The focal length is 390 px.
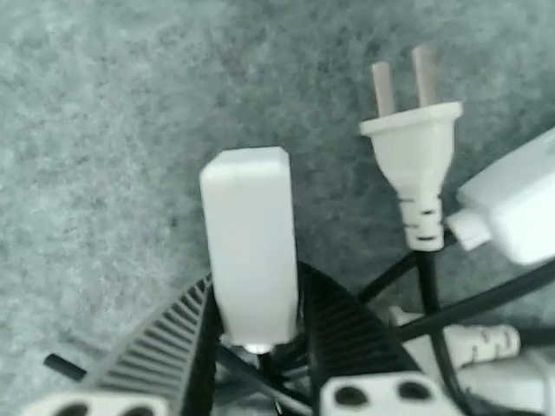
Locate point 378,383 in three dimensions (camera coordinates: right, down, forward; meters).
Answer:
(0.020, 0.034, 0.076)

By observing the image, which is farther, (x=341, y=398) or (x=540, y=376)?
(x=540, y=376)

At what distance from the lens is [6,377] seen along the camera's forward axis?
14.6 cm

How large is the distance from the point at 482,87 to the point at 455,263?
2.20 inches

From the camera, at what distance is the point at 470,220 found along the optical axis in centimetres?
11.5

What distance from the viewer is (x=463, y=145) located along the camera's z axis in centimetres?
12.2

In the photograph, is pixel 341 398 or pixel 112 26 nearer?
pixel 341 398

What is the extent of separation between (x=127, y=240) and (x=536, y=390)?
14.5 centimetres

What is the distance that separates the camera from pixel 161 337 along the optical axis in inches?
3.59

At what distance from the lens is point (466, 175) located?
4.90 inches

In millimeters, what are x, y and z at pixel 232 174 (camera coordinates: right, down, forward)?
(-10, -9, 96)

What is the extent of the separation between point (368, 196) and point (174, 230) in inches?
2.55

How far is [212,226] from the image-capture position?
100 millimetres

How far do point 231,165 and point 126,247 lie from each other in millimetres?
58

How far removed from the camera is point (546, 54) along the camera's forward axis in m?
0.114

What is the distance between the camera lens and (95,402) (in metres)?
0.073

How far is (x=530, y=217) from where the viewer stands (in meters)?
0.109

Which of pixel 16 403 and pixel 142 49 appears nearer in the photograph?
pixel 142 49

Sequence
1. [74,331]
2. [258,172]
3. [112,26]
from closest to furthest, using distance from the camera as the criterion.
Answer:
[258,172] < [112,26] < [74,331]

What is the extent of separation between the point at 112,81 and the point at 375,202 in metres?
0.091

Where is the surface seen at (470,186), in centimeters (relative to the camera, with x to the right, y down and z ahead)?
(5.9, -0.7, 11.9)

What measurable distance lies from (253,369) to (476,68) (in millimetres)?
117

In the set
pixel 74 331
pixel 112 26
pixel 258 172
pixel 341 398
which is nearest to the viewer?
pixel 341 398
